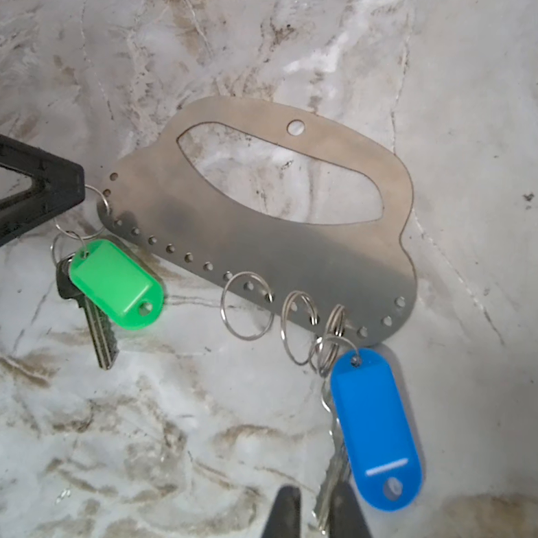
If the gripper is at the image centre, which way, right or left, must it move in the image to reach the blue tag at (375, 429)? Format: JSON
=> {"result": "right"}
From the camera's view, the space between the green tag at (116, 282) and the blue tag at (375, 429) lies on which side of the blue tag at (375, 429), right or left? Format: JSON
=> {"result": "left"}
